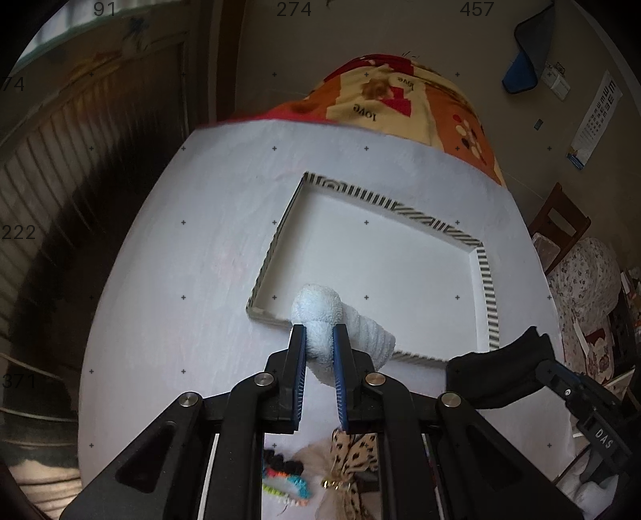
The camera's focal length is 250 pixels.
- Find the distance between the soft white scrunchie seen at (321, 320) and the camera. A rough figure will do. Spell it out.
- One hundred twenty-three millimetres
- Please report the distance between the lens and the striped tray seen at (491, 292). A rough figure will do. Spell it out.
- Three hundred nineteen millimetres
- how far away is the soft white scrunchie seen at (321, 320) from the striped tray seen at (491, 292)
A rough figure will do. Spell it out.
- Three hundred thirty-three millimetres
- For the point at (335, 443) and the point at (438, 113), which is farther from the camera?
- The point at (438, 113)
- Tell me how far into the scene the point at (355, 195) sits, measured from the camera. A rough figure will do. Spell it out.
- Three hundred sixty-one millimetres
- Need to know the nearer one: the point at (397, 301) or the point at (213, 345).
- The point at (213, 345)
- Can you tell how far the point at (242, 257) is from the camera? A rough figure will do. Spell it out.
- Two hundred ninety-three millimetres
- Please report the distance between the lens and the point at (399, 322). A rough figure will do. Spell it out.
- Two hundred ninety-five millimetres
